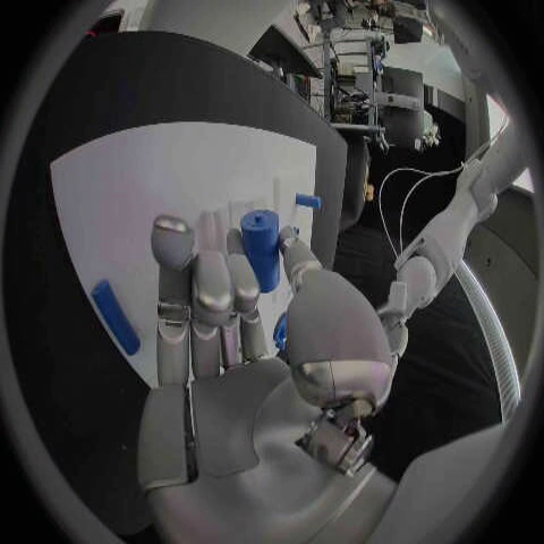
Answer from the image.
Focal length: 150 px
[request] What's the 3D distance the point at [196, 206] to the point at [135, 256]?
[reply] 6.3cm
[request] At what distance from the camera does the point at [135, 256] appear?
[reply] 9.1cm
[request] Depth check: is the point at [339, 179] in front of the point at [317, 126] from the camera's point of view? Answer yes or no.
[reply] No
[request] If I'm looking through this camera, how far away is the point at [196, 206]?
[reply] 12.5cm
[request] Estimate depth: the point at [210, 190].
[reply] 13.2cm
